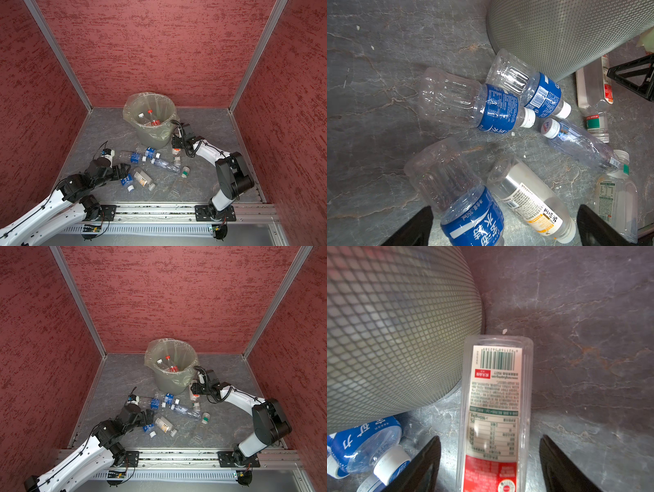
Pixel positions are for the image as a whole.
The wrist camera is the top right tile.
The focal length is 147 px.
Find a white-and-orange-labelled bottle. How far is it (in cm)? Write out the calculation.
Pixel: (532, 208)
Endpoints: (520, 217), (547, 186)
Size in pixels = √((547 − 520)² + (217 − 186)²) = 41 px
Physical size ≈ 5.6 cm
Depth = focal length × physical size / size in pixels = 147 × 5.6 / 41 = 20.1 cm
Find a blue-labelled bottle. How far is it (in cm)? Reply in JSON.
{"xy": [471, 222], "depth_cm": 15.0}
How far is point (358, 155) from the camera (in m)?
0.172
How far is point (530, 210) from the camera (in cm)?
19.5
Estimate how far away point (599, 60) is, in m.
0.318
